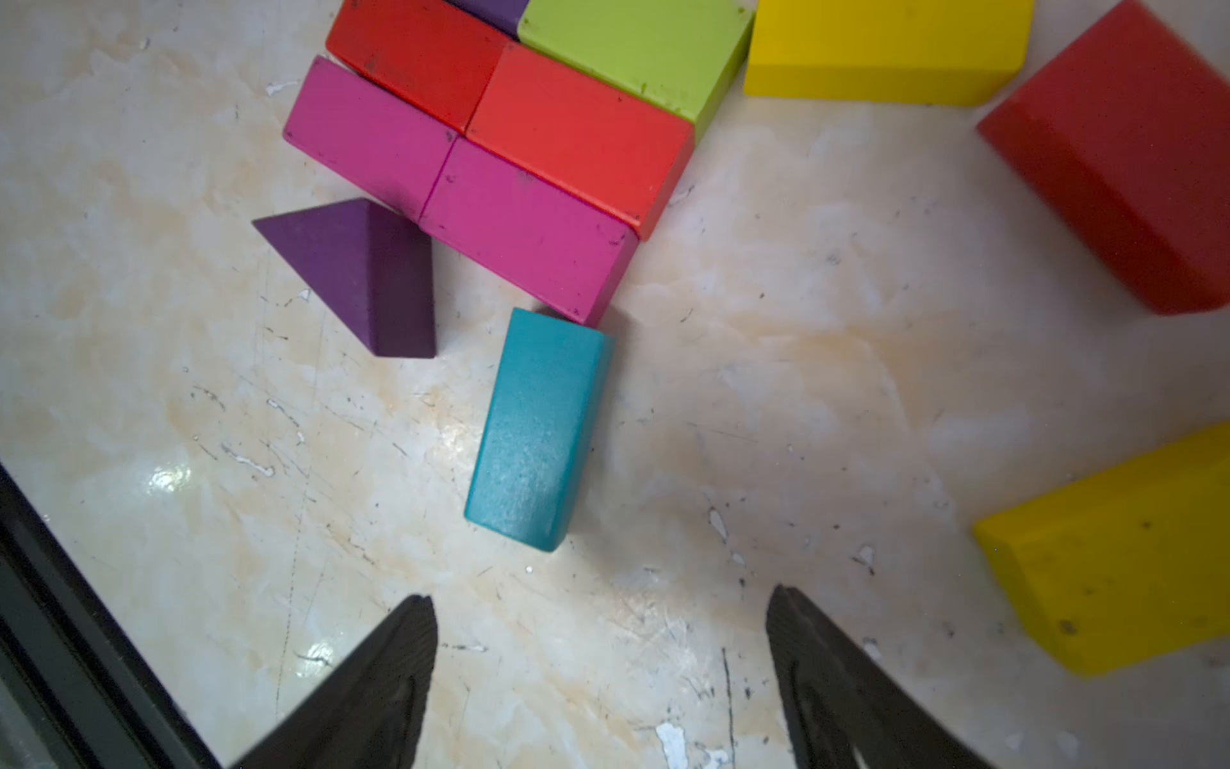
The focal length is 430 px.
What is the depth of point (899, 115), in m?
0.12
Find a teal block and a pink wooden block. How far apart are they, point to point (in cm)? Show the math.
Teal block: pixel (557, 356), depth: about 12.3 cm
Pink wooden block: pixel (561, 249), depth: about 12.3 cm
Difference in the image plane: about 2.8 cm
Depth difference = 12.3 - 12.3 = 0.0 cm
Straight-line distance = sqrt(difference in the image plane^2 + depth difference^2) = sqrt(2.8^2 + 0.0^2) = 2.8 cm
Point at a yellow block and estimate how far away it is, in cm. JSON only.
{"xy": [924, 52], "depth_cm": 10.3}
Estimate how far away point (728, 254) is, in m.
0.13
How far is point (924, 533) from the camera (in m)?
0.12
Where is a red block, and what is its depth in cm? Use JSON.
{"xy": [1108, 134], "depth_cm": 9.6}
